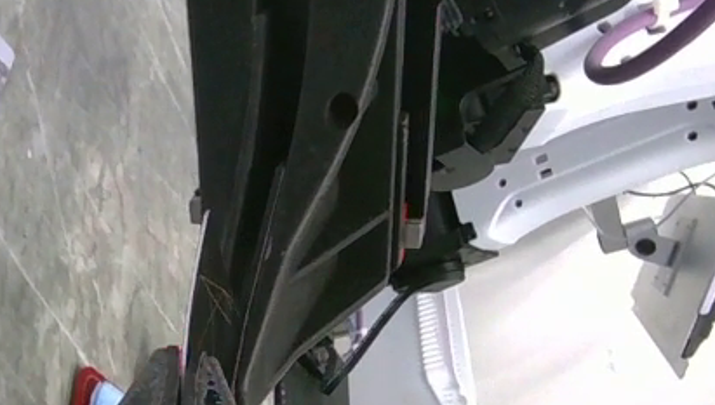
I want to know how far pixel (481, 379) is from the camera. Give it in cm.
around 187 cm

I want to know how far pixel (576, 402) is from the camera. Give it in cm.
around 199 cm

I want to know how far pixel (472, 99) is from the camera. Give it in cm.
around 34 cm

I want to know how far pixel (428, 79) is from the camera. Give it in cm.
around 23 cm

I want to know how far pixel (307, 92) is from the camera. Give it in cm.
around 20 cm

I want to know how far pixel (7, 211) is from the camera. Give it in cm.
around 30 cm

